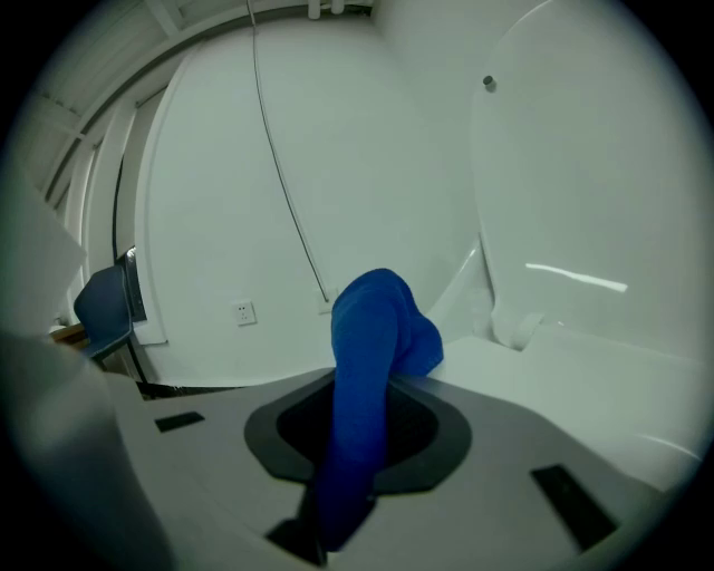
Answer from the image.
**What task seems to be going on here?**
It looks like a blue cloth is being used to wipe down a glossy white fixture.

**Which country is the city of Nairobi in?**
Nairobi is in Kenya.

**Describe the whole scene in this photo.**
A fisheye view shows a soft blue item in front of a grey device with black patches, and a glossy white raised panel stands on the right. Behind them is a pale wall with a power outlet and a hanging cable. A dark chair is visible on the left.

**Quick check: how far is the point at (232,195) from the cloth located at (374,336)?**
Around 0.773 m

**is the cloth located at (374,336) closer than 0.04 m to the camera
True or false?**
False

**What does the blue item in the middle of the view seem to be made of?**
Soft fabric

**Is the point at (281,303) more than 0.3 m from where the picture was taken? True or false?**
True

